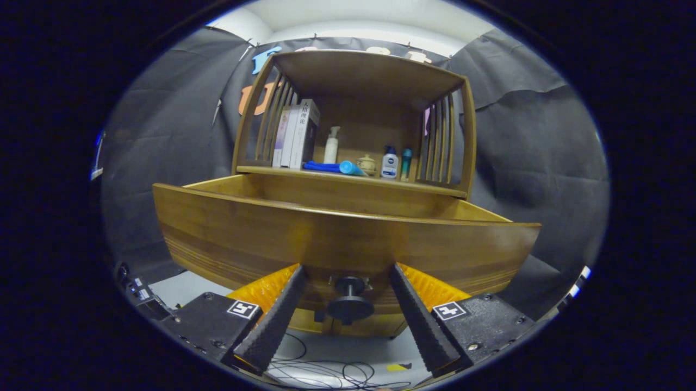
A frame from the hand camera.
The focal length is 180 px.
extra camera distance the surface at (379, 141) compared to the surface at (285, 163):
145 mm
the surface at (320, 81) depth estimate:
434 mm
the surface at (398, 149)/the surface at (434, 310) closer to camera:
the surface at (434, 310)
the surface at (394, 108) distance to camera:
597 mm
